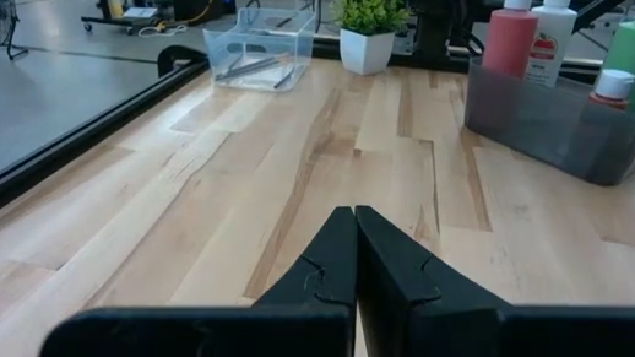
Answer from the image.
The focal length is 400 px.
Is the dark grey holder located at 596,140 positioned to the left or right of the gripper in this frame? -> right
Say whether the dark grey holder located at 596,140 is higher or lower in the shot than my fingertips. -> higher
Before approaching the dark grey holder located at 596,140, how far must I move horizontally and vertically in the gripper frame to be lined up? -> right 26.0 centimetres, then down 6.5 centimetres
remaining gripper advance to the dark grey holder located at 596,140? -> approx. 26.8 centimetres
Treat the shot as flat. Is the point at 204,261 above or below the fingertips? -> below
